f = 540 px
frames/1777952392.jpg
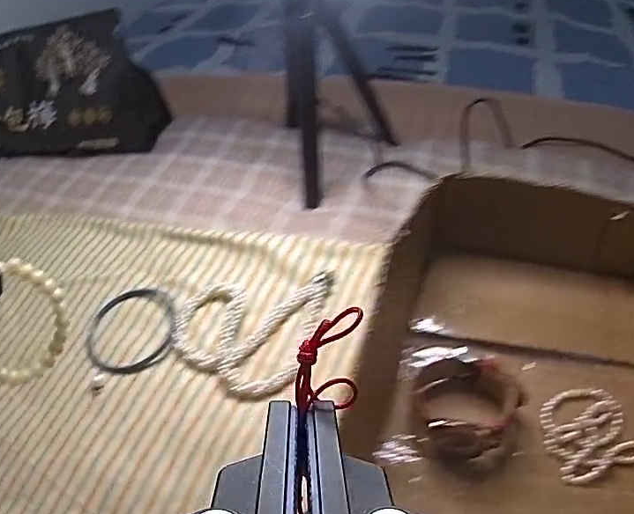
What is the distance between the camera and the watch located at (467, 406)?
29.0 centimeters
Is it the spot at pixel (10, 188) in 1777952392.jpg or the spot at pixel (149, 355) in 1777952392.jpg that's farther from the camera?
the spot at pixel (10, 188) in 1777952392.jpg
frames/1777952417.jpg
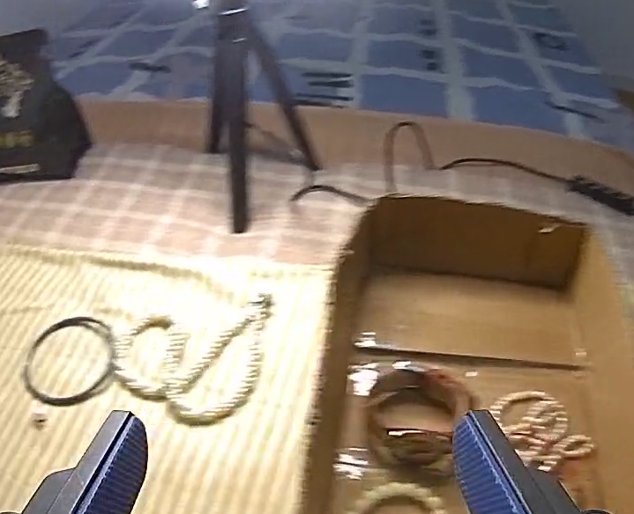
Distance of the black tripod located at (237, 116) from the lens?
41.8 centimeters
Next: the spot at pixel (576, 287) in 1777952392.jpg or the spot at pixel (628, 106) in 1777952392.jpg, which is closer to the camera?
the spot at pixel (576, 287) in 1777952392.jpg
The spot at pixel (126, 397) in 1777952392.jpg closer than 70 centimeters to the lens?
yes
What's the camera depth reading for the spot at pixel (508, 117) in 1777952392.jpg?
50.3 centimeters
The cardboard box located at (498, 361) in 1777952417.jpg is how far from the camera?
33.0 centimeters
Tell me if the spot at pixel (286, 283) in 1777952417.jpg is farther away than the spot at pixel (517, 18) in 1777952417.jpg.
no
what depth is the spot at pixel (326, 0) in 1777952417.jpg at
98.0 centimeters
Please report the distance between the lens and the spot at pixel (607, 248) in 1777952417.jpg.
42.6 centimeters
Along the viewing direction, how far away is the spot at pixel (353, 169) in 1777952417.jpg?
50.5 centimeters
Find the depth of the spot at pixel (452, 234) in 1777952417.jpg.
37.2 centimeters
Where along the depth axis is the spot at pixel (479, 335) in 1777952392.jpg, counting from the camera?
32.1 centimeters
